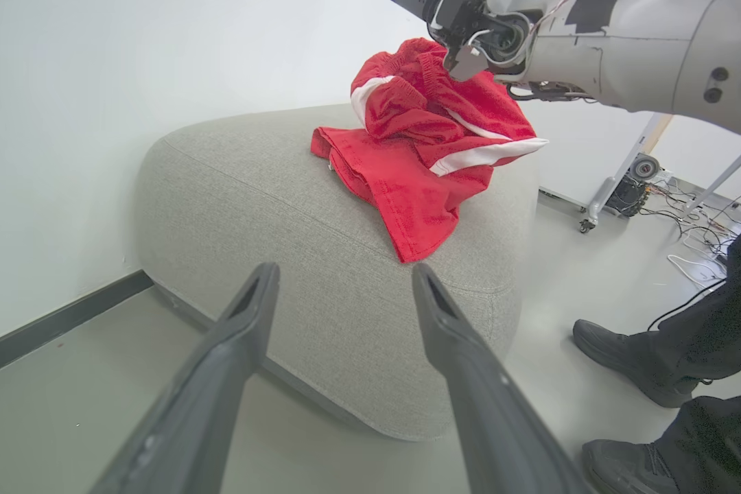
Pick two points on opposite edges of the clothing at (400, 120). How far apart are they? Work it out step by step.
Actual size ≈ 21.7 cm
Edges: (356, 75), (473, 195)
Size in the image = √((473 − 356)² + (195 − 75)²) = 168 px
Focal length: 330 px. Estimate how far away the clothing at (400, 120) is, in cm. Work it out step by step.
Distance = focal length × actual size ÷ size in the image = 330 × 21.7 ÷ 168 = 42.6 cm
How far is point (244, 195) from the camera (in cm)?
41.8
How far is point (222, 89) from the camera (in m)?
0.61
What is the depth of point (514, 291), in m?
0.39
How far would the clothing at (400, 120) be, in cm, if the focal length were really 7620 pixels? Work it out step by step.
Distance = focal length × actual size ÷ size in the image = 7620 × 21.7 ÷ 168 = 984.2 cm
